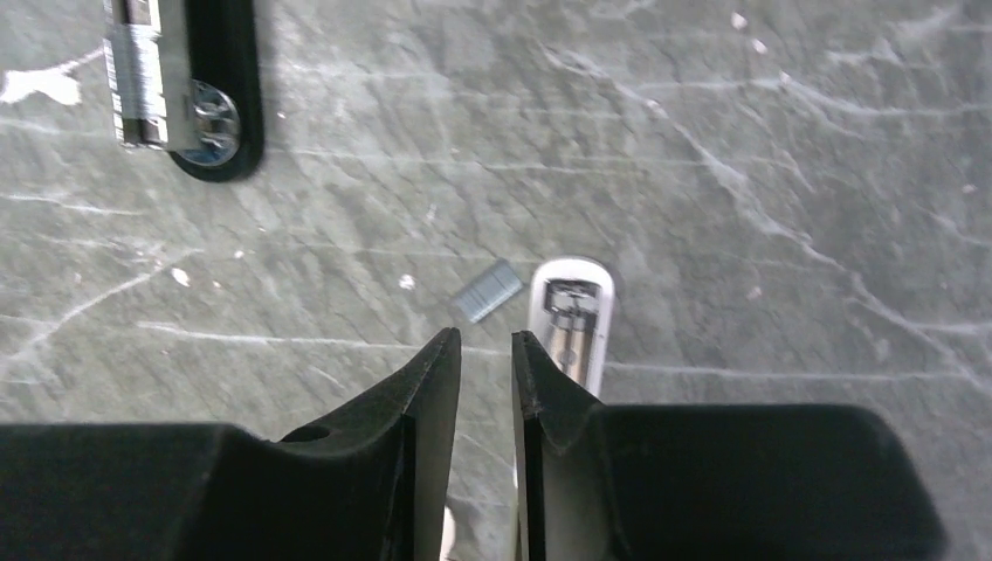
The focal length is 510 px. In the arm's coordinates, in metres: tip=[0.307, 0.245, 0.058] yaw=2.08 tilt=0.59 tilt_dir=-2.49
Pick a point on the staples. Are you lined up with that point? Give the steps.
Staples: pixel (488, 291)
Spot straight below the gripper: (503, 290)
Error right in the picture: about -0.005 m
Error up in the picture: about -0.002 m
Picture right, in the arm's axes = (cos(yaw), sin(yaw)) = (cos(2.08), sin(2.08)) = (-0.487, 0.873)
Picture up, in the arm's axes = (-sin(yaw), cos(yaw)) = (-0.873, -0.487)
Move = error right * picture right + error up * picture up = -0.005 * (-0.487, 0.873) + (-0.002) * (-0.873, -0.487) = (0.004, -0.003) m
Goal = tip + move = (0.307, 0.245) + (0.004, -0.003) = (0.311, 0.242) m
Length of the move = sqrt(0.004^2 + (-0.003)^2) = 0.005 m
Lined up (within 0.02 m)? 0.005 < 0.02, so yes
